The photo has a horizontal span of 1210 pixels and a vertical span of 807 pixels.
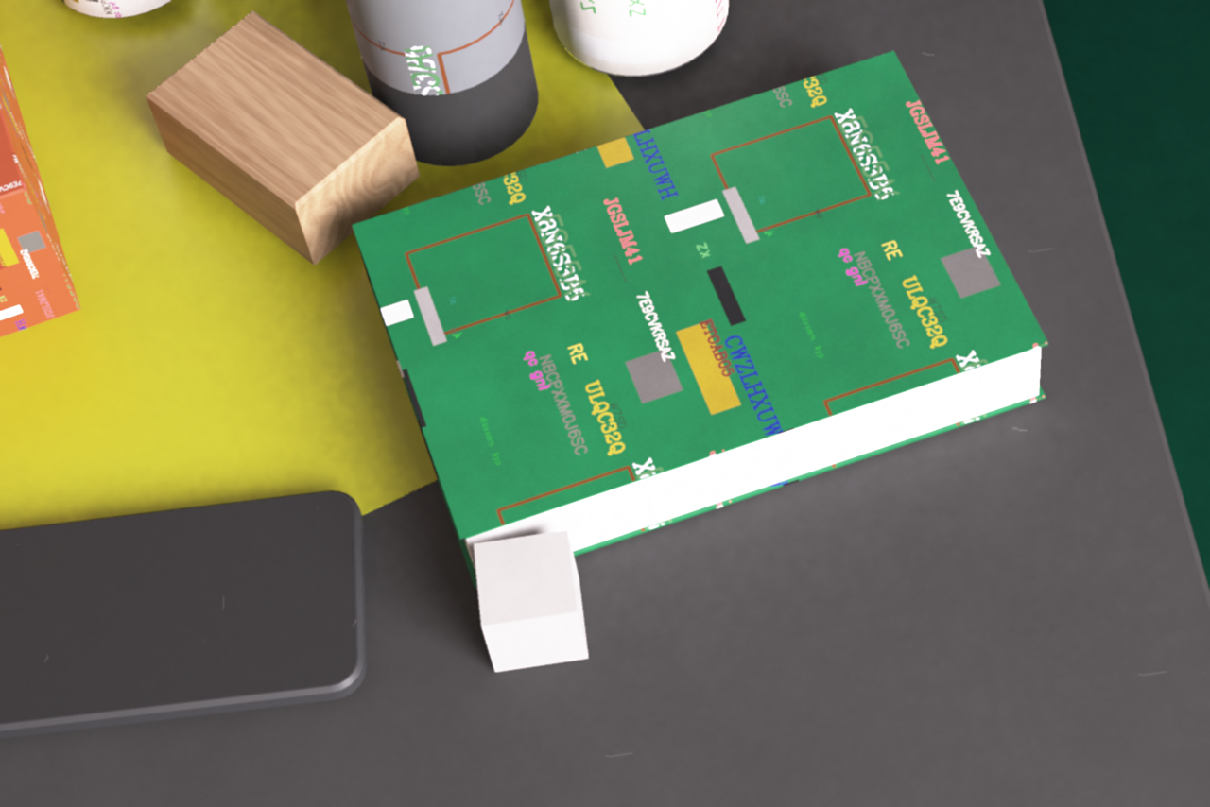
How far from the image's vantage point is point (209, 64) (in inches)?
37.76

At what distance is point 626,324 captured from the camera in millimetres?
878

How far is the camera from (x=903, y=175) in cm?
90.0

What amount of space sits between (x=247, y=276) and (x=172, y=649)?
0.513 ft

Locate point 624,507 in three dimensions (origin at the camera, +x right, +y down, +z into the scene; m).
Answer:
(0.006, 0.034, 0.856)

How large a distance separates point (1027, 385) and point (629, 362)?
0.132m

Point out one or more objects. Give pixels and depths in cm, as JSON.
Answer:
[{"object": "book", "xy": [699, 312], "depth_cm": 87.7}]

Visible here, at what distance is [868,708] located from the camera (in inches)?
32.49

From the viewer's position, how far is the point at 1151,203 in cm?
182.4

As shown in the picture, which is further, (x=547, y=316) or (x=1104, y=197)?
(x=1104, y=197)

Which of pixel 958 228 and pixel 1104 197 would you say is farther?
pixel 1104 197

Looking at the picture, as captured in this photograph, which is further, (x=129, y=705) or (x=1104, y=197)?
(x=1104, y=197)

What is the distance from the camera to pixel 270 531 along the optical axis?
876 mm

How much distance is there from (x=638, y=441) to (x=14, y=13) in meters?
0.344

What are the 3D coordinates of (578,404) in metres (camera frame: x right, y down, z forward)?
(-0.009, 0.000, 0.862)

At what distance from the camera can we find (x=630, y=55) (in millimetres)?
965

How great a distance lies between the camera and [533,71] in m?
0.969

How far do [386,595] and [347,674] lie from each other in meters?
0.036
